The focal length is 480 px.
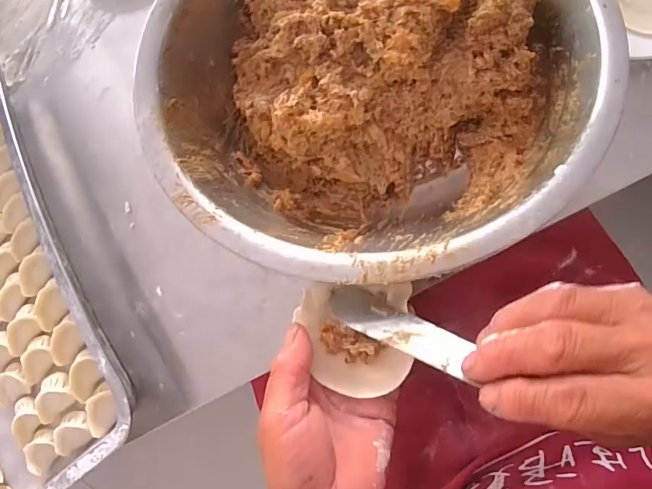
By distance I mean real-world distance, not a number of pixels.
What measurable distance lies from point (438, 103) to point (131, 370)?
31.0 centimetres

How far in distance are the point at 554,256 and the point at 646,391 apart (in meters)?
0.25

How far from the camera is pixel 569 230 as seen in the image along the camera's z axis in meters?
0.39

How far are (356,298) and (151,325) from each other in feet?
0.62

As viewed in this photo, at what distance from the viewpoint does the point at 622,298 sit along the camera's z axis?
16.4 cm

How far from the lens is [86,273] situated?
37.8cm

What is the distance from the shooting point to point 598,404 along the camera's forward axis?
145mm

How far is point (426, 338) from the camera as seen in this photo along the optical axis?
8.62 inches

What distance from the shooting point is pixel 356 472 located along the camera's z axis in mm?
218

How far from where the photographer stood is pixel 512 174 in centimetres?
26.3

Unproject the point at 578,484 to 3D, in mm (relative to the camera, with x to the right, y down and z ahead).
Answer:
(157, 145, 237)

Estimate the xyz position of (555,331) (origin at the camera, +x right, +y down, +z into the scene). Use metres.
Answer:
(0.087, 0.031, 0.164)

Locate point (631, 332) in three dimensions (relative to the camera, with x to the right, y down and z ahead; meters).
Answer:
(0.116, 0.030, 0.152)

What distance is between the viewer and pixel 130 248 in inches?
14.32

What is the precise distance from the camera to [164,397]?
0.35 meters

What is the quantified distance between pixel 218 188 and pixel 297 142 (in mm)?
53
